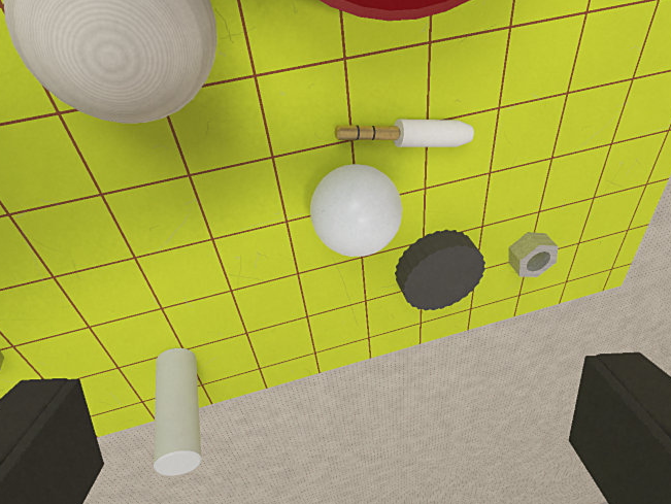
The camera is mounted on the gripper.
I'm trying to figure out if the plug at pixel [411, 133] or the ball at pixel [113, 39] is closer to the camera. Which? The ball.
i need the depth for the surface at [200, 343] 285 mm.
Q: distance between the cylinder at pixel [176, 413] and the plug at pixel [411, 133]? 183 mm.
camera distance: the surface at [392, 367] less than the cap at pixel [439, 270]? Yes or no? No.
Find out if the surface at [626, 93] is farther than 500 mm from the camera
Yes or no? No.
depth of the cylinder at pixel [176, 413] 249 mm.
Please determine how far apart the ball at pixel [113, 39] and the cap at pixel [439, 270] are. 203 mm.
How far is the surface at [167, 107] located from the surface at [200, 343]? 173 mm.
